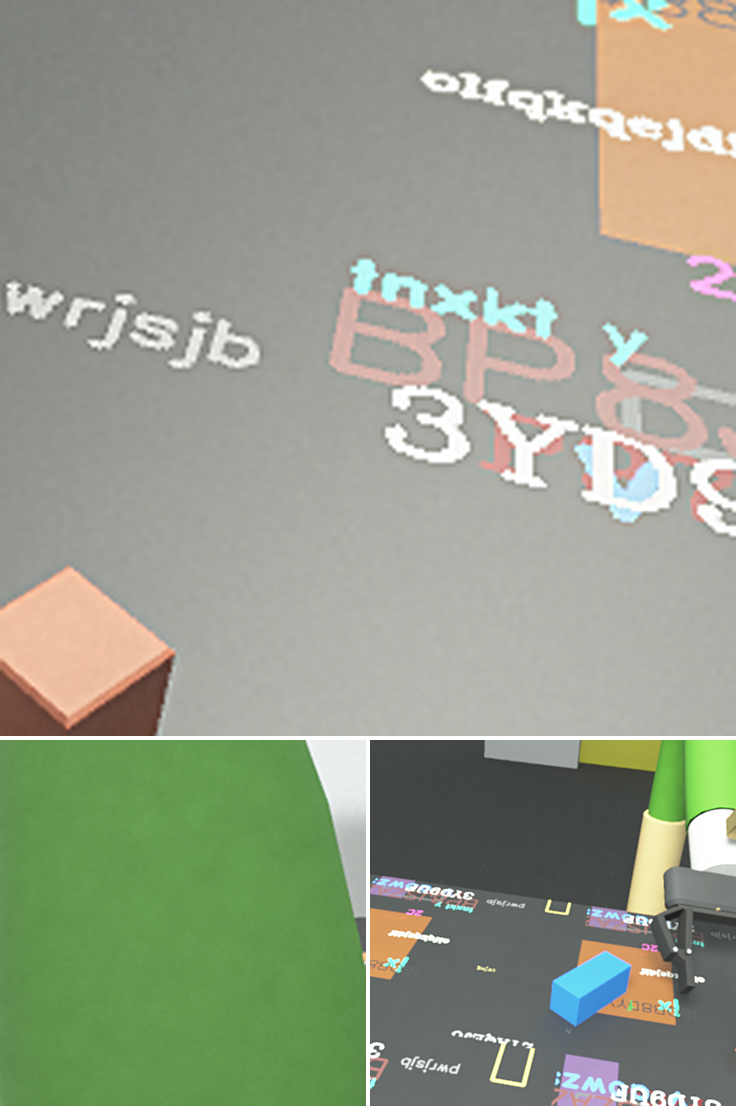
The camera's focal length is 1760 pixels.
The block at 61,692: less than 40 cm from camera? yes
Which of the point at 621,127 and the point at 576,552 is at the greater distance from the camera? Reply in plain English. Of the point at 621,127 and the point at 576,552, the camera is farther from the point at 621,127.
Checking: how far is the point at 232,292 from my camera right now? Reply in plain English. Measured from the camera, the point at 232,292 is 30.3 cm away.
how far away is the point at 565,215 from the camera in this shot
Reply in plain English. The range from the camera to the point at 565,215 is 34.7 cm.
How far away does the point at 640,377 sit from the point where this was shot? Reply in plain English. The distance between the lens and the point at 640,377 is 30.9 cm.
